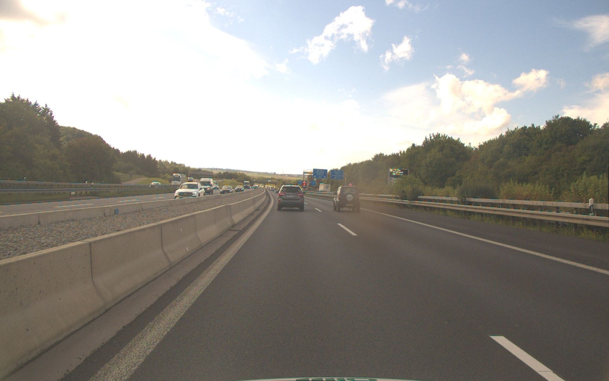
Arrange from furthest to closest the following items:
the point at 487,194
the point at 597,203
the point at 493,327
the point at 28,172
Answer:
the point at 28,172, the point at 487,194, the point at 597,203, the point at 493,327

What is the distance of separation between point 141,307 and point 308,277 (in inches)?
121

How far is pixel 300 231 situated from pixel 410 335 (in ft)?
42.2

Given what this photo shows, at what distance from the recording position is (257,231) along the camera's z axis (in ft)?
60.3

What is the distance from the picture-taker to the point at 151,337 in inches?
208

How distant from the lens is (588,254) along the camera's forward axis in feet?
40.8

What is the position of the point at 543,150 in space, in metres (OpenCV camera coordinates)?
(33.62, -4.99, 73.52)

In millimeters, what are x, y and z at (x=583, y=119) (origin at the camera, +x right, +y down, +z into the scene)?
(39834, -9376, 74539)

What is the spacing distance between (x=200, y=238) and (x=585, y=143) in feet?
203

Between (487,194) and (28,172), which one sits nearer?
(487,194)

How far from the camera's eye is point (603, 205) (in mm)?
17276

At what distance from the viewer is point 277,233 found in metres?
17.8

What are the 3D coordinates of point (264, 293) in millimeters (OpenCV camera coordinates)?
(-674, 1501, 7625)

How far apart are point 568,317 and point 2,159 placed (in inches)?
3068

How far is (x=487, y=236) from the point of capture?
663 inches

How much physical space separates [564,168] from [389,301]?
6461cm

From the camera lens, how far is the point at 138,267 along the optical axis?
8.10m

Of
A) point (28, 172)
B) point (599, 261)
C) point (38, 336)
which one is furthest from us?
point (28, 172)

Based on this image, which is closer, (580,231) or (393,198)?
(580,231)

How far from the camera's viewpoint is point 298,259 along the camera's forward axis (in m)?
11.3

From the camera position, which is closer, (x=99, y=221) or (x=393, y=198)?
(x=99, y=221)

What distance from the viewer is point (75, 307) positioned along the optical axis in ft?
18.3

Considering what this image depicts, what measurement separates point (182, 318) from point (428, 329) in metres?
2.84
